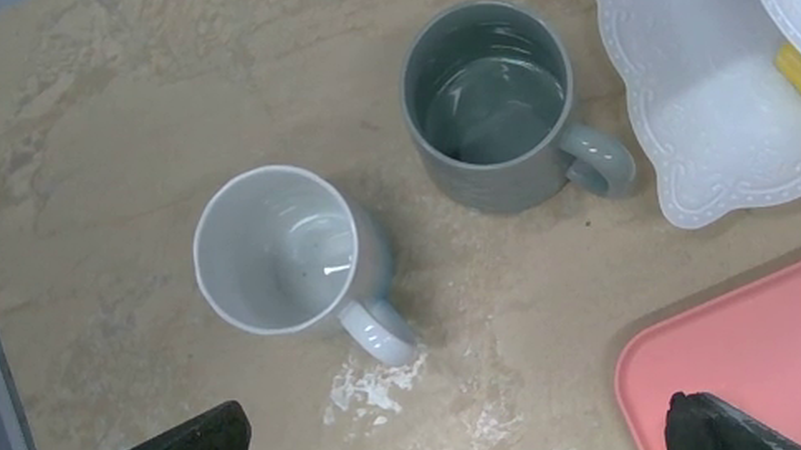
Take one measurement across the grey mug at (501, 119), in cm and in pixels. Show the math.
Real span ≈ 11.5 cm
Edge pixels: (438, 16), (549, 196)
Span in pixels = √((549 − 438)² + (196 − 16)²) = 211 px
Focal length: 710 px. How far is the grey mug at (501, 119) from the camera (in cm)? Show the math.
Distance from the camera = focal length × real span ÷ span in pixels = 710 × 11.5 ÷ 211 = 38.7 cm
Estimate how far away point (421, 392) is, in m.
0.434
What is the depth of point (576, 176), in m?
0.416
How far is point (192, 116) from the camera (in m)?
0.464
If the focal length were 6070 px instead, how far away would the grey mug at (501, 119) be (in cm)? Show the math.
Distance from the camera = focal length × real span ÷ span in pixels = 6070 × 11.5 ÷ 211 = 330.8 cm
